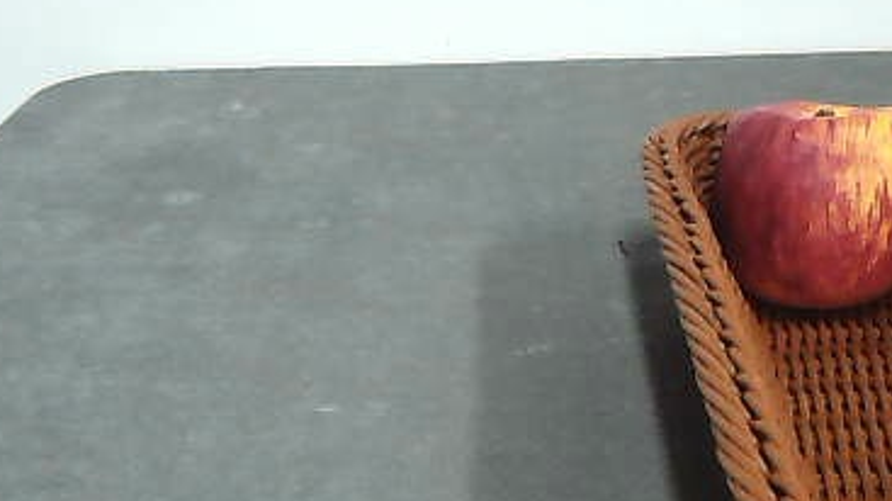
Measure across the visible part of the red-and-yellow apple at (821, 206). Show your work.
Physical size ≈ 6.9 cm
Edge pixels: (821, 103), (821, 310)
Apparent size = 310 − 103 = 207 px
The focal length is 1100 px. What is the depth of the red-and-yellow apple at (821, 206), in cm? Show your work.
Depth = focal length × physical size / apparent size = 1100 × 6.9 / 207 = 36.7 cm
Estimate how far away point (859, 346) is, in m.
0.37
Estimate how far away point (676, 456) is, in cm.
34.5
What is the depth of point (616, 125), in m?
0.60
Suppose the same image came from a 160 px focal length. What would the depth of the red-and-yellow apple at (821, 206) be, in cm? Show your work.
Depth = focal length × physical size / apparent size = 160 × 6.9 / 207 = 5.3 cm
